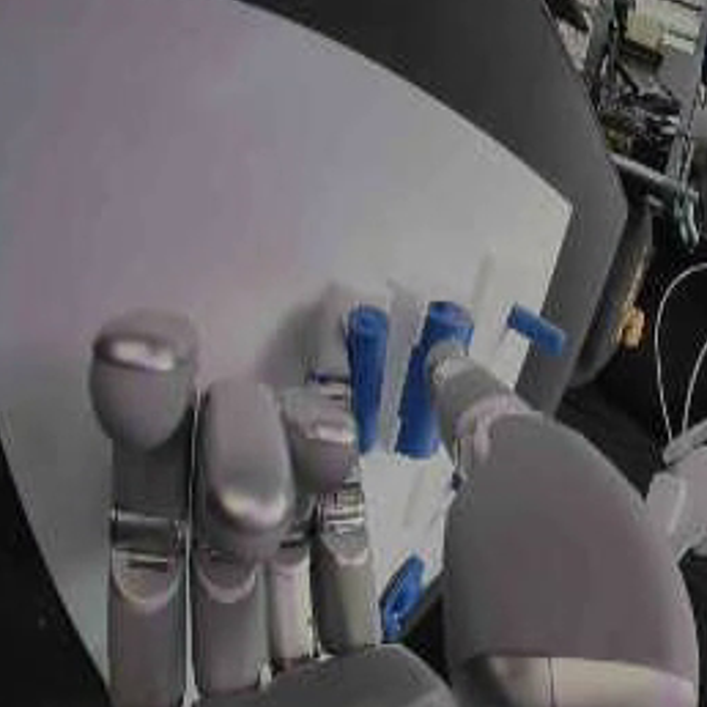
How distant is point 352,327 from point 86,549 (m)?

approximately 0.111 m

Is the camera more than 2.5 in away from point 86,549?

yes

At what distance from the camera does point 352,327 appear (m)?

approximately 0.130 m

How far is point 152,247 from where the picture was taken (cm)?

approximately 9.0 cm

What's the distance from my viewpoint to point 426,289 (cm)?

approximately 18.0 cm

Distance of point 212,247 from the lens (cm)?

approximately 10.2 cm

